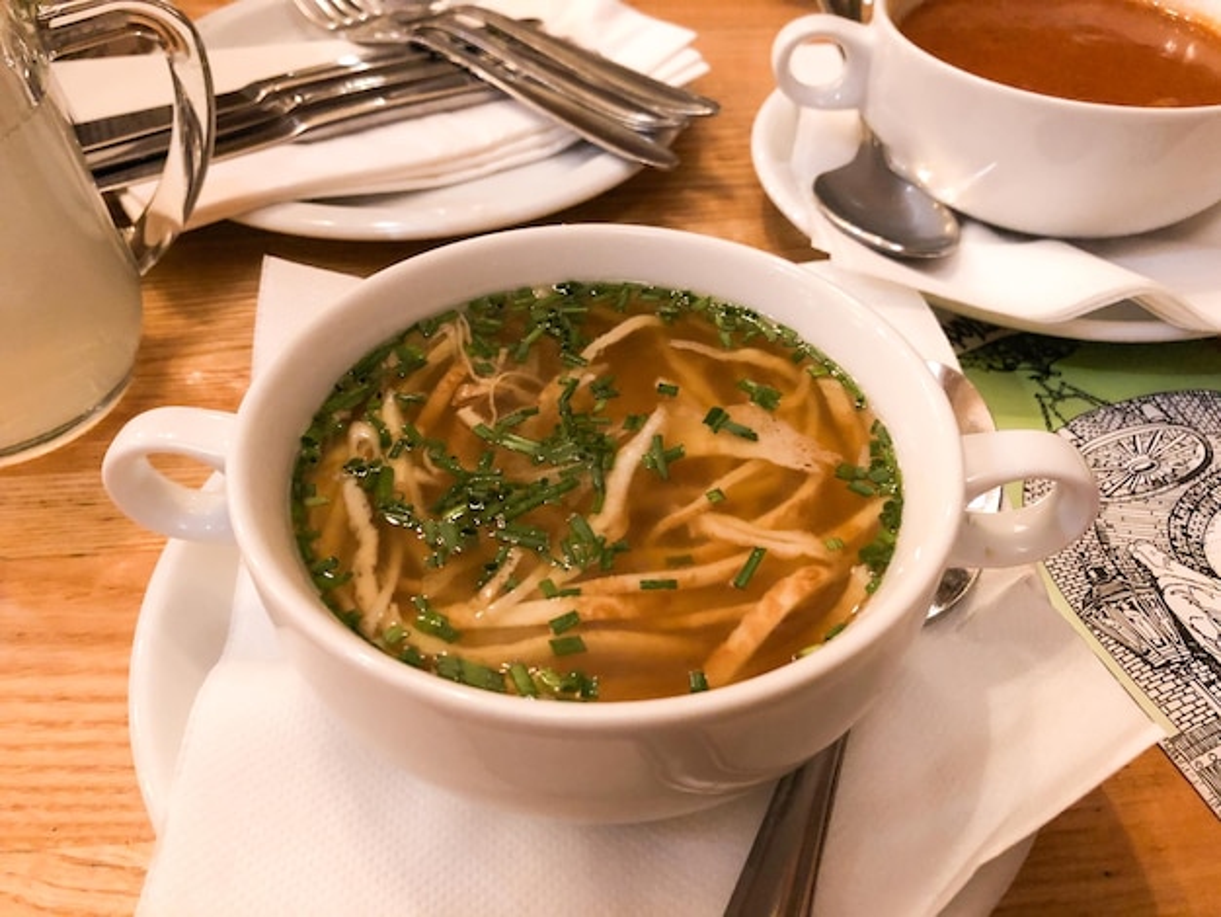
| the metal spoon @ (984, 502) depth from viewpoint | 27.7 cm |
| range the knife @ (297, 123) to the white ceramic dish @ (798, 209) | 11.2 cm |
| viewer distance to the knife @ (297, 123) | 36.0 cm |
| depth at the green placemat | 29.4 cm |
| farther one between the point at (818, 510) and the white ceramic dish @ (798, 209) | the white ceramic dish @ (798, 209) |
